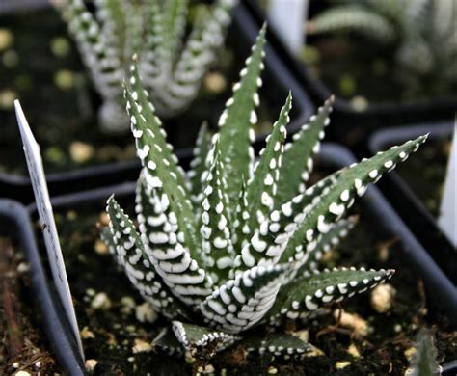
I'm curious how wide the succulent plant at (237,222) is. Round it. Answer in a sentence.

It measures about 3 in.

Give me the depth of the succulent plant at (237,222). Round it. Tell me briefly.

Roughly 10 in from the viewpoint.

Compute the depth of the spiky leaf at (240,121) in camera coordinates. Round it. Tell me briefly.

11 in from the camera.

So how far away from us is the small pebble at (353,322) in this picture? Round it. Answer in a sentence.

That's 11 in.

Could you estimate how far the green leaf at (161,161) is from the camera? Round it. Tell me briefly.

10 in, roughly.

